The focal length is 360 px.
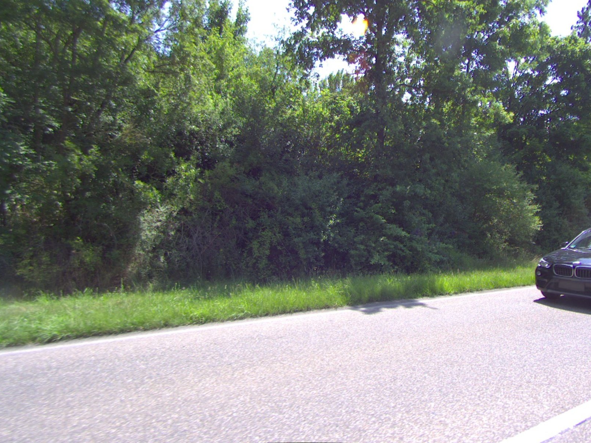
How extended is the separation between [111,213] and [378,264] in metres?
7.86

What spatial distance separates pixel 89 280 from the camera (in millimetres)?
8790

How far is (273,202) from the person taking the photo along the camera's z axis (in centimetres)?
1162

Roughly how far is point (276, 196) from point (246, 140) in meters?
2.83

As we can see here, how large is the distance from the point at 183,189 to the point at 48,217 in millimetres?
3991

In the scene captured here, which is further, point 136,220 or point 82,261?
point 136,220

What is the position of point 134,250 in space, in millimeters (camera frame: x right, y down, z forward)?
(-4096, 718, 9426)

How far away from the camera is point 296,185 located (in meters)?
10.6

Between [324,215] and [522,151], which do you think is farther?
[522,151]

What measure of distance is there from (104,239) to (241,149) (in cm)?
528

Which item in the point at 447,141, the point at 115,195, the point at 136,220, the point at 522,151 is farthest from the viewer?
the point at 522,151

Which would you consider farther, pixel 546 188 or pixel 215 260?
pixel 546 188

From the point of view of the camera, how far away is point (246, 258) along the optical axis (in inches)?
425

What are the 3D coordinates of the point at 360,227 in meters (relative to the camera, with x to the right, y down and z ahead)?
(2.21, 0.20, 12.30)

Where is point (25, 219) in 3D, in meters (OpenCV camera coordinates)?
(-6.58, -0.05, 9.11)

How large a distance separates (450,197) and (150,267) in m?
12.1

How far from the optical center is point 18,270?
824 cm

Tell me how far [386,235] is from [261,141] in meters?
5.64

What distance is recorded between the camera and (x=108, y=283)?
8.92 meters

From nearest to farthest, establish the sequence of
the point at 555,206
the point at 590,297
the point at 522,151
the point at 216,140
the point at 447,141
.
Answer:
1. the point at 590,297
2. the point at 447,141
3. the point at 216,140
4. the point at 555,206
5. the point at 522,151

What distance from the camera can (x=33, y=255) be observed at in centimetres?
892

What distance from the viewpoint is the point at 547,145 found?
21412mm

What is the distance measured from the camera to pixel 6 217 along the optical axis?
9723mm
